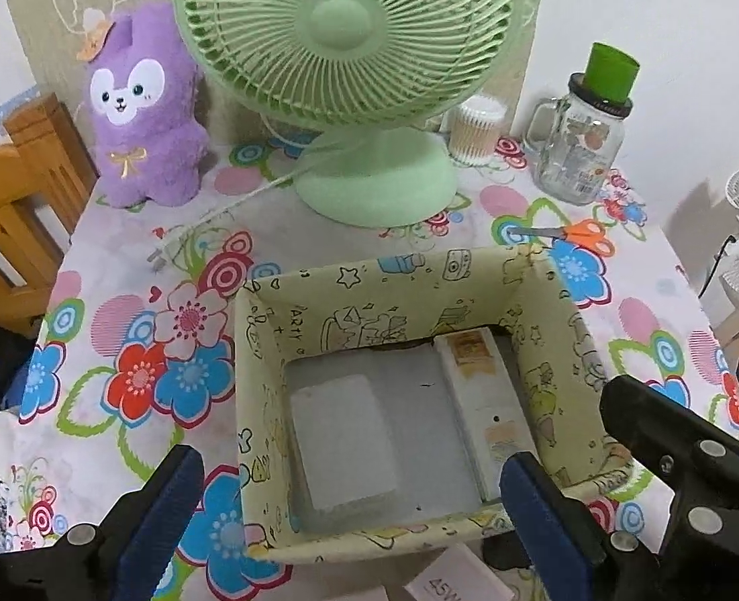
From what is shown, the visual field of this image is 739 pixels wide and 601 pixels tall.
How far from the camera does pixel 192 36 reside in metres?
0.218

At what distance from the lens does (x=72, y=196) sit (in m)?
0.422

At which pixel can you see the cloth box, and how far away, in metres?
(550, 299), 0.243 metres

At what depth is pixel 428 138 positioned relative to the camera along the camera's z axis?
44.6 centimetres

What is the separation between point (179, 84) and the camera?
0.330 m

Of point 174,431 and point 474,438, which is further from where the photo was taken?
point 174,431

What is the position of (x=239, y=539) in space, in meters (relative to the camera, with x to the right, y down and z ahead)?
(-0.085, 0.156, 0.229)

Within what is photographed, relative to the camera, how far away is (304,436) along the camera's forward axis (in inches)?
9.40

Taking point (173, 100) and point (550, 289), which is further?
point (173, 100)

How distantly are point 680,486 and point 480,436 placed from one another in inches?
7.48

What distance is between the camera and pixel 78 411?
0.889 ft

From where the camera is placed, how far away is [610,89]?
31.6 centimetres

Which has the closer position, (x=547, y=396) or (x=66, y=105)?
(x=547, y=396)

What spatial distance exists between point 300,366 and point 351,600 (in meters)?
0.164

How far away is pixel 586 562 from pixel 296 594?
22.1 centimetres

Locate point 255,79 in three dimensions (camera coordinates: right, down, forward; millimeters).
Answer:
(-72, -147, 236)

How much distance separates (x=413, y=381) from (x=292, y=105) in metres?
0.214

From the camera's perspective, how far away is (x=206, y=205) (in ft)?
1.339
